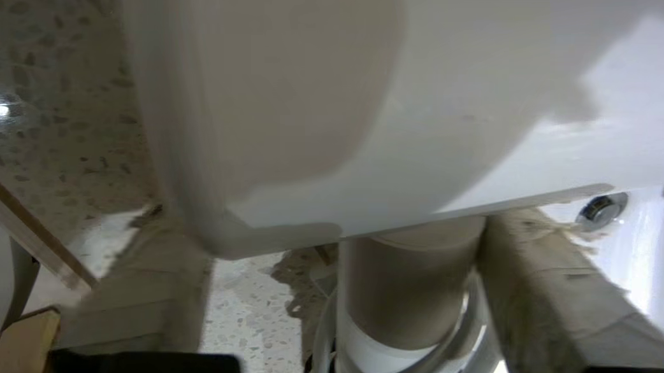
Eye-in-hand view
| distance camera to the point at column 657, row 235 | 18.7 inches |
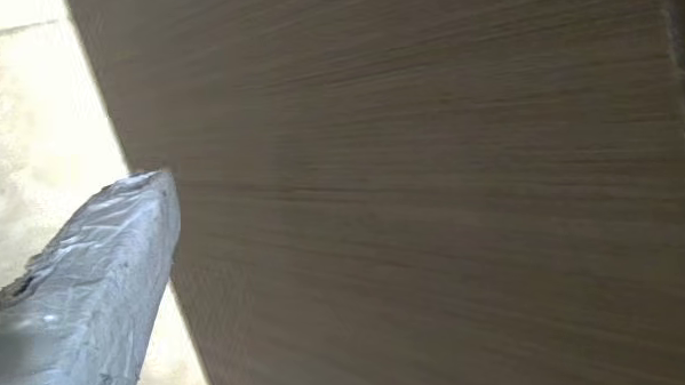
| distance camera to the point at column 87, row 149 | 20.2 inches |
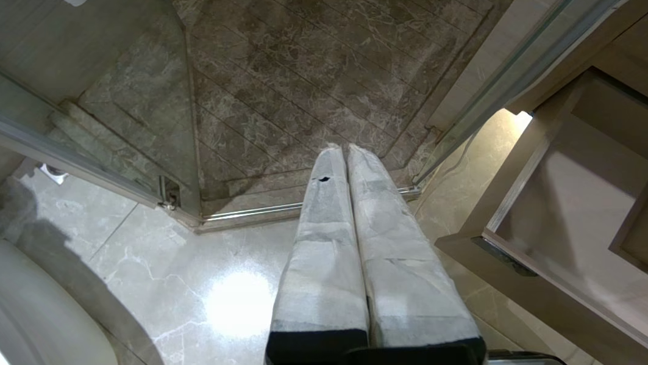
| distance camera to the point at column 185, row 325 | 39.7 inches |
